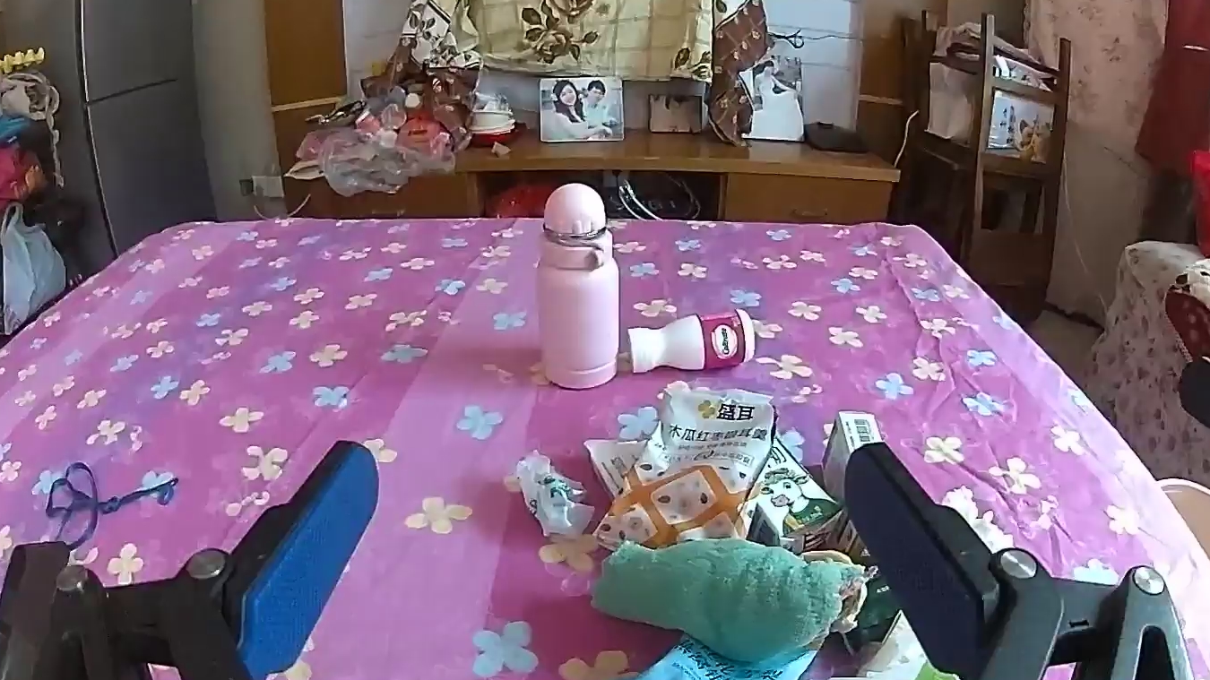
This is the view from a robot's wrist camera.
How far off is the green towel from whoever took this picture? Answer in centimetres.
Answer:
20.2 cm
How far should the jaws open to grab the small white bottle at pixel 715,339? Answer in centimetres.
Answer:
4.7 cm
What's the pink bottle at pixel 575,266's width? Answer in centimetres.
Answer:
6.3 cm
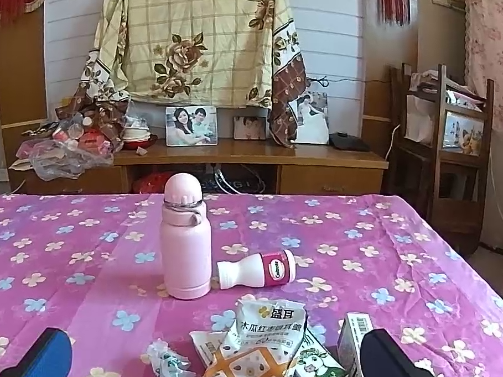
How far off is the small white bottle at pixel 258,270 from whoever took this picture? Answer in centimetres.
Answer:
46.1 cm
